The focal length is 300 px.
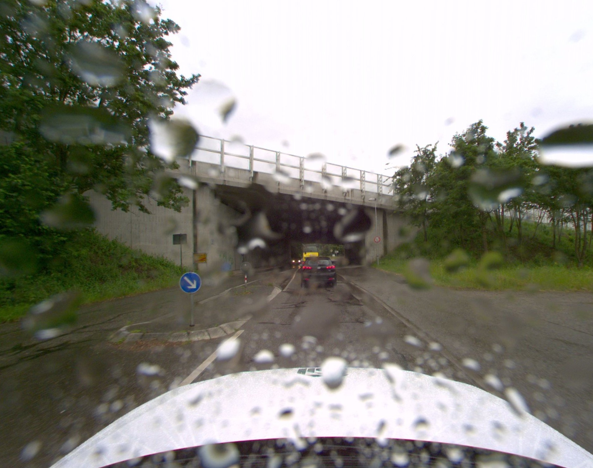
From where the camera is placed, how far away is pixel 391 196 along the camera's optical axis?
3494 cm

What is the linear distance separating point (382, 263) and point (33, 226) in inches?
978

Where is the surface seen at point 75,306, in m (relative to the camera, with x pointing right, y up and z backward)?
(-6.96, -2.31, -10.06)

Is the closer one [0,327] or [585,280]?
[0,327]

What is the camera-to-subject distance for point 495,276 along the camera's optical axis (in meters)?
11.9

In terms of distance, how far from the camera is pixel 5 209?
30.5 feet

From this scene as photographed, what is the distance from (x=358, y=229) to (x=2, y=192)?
36.0 m

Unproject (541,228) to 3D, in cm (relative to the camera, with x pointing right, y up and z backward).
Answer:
(3693, 89, -4291)

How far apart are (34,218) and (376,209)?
30.4 m

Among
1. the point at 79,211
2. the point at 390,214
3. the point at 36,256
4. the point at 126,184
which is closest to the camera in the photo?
the point at 36,256

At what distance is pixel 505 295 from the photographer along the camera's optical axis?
9.19 metres

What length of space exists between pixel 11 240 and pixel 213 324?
7596mm

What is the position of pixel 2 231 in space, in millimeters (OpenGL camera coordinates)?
(-8254, 37, -9245)

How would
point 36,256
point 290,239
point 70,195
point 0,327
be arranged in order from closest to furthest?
point 0,327, point 36,256, point 70,195, point 290,239

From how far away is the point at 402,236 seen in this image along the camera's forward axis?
1432 inches

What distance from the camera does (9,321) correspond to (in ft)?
26.5

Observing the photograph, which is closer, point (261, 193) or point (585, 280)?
point (585, 280)

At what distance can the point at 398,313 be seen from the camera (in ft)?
24.0

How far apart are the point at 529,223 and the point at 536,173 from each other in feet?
115

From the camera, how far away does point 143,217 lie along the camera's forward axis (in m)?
23.9

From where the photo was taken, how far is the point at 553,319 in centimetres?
589

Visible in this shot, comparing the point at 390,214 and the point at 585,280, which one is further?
the point at 390,214

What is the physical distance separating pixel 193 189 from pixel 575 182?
2772cm
